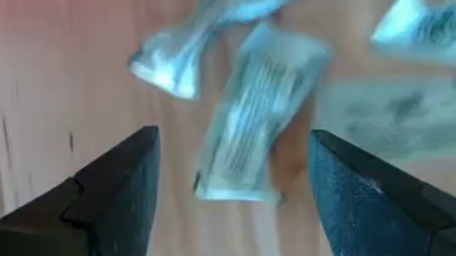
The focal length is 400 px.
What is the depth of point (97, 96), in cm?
13.2
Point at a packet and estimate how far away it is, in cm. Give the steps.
Position in the image: (282, 59)
Edge pixels: (230, 198), (292, 33)
Size in pixels = sqrt((292 - 230)^2 + (198 - 33)^2) = 176 px
Real size: about 6.0 cm
Distance from the camera = focal length * real size / size in pixels = 400 * 6.0 / 176 = 13.6 cm
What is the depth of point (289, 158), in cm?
13.8
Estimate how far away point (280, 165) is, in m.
0.138
